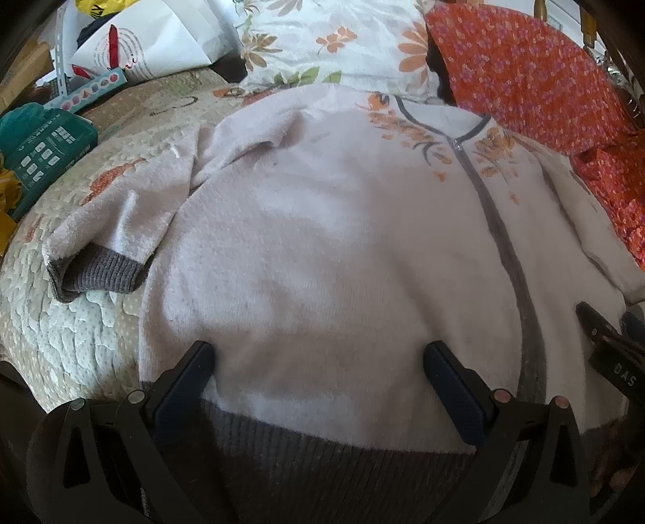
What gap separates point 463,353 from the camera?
0.318 feet

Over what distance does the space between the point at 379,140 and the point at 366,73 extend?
25.6cm

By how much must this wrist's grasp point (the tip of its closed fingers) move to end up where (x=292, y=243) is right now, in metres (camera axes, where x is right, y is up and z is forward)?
(-0.015, 0.049, 0.007)

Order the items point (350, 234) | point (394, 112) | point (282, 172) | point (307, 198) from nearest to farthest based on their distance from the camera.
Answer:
1. point (350, 234)
2. point (307, 198)
3. point (282, 172)
4. point (394, 112)

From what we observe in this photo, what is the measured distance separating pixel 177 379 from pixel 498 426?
10.6 cm

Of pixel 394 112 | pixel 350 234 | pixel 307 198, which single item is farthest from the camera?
pixel 394 112

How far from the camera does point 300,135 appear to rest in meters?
0.250

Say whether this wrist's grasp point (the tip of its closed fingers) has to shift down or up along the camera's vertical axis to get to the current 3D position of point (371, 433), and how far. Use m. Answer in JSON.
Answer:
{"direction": "down", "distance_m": 0.032}

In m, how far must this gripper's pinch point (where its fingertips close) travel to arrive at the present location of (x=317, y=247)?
0.047

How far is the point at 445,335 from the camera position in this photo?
0.338 ft

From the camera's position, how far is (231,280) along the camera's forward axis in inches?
4.72

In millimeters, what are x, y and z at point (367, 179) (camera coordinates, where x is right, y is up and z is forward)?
(38, 72, 186)

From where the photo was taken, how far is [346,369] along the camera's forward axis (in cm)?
9.8

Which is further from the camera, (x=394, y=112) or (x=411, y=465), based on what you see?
(x=394, y=112)

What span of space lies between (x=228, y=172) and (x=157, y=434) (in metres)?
0.190

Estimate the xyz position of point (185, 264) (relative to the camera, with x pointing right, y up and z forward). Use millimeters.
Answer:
(-75, 3, 124)

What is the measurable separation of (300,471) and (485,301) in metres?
0.122

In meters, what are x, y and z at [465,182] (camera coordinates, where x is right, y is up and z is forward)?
(0.133, 0.080, 0.188)

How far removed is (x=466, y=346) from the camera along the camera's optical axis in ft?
0.324

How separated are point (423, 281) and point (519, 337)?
0.063 m

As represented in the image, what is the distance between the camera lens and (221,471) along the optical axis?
0.072 m

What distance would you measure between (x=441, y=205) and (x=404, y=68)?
39.6 centimetres

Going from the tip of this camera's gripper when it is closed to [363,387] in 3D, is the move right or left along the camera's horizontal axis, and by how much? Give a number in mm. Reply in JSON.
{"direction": "right", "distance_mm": 19}

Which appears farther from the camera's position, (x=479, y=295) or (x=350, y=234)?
(x=350, y=234)

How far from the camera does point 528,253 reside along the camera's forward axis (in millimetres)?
132

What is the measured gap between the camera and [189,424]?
0.081 meters

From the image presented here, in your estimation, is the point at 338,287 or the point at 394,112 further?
the point at 394,112
